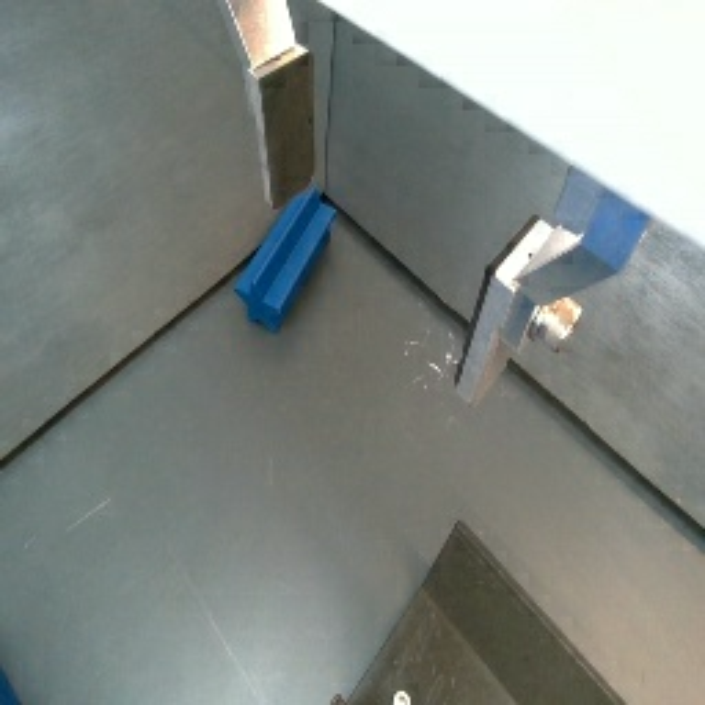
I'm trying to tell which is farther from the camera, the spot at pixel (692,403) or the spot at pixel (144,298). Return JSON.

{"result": "spot at pixel (144,298)"}

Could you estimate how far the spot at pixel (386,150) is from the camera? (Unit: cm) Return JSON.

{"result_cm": 39.1}

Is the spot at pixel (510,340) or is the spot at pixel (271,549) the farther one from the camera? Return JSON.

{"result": "spot at pixel (271,549)"}

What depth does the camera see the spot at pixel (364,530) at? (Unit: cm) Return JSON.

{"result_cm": 28.5}

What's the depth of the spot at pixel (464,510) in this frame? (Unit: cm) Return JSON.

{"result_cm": 29.1}

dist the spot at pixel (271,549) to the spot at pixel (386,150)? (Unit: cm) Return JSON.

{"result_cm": 27.4}

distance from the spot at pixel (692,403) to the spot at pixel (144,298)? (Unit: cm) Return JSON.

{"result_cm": 39.7}

